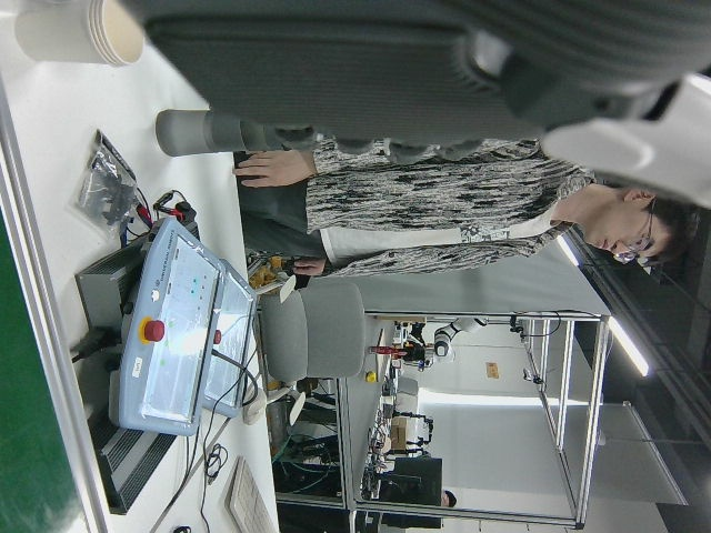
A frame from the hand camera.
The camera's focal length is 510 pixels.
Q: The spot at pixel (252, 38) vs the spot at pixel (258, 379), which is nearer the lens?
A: spot at pixel (252, 38)
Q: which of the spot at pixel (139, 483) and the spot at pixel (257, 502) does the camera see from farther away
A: spot at pixel (257, 502)
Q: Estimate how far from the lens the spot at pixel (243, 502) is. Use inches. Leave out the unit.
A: 47.0
